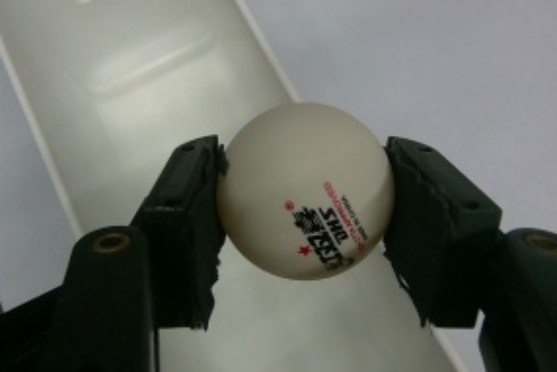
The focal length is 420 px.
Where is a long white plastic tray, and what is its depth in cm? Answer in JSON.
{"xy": [113, 61], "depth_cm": 26.0}
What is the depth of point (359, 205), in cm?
8.6
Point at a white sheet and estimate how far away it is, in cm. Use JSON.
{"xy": [534, 41], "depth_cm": 25.4}
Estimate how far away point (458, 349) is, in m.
0.212
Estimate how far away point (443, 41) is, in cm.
25.7
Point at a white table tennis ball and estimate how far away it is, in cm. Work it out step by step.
Pixel: (308, 189)
Opposite edges: (219, 191), (394, 191)
Size in pixels = 394 - 219 = 175 px
Real size ~ 3.8 cm
Depth = focal length * real size / size in pixels = 420 * 3.8 / 175 = 9.1 cm
